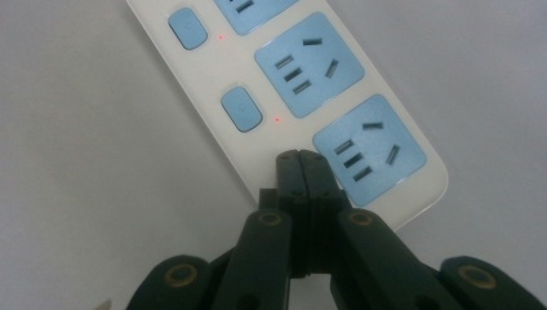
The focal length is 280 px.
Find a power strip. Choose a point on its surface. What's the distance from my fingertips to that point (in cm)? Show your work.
Where the fingertips would meet: pixel (295, 171), depth ≈ 11.2 cm
Power strip: pixel (288, 89), depth ≈ 11.4 cm
Forward = object depth - fingertip depth = 11.4 - 11.2 = 0.2 cm
Right of the fingertips ≈ -0.3 cm
Down from the fingertips ≈ -3.3 cm
Total distance = √(forward² + right² + down²) = √(0.2² + (-0.3)² + (-3.3)²) = 3.3 cm
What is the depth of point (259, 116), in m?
0.113
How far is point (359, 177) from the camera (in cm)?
11.0
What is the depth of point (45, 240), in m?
0.141
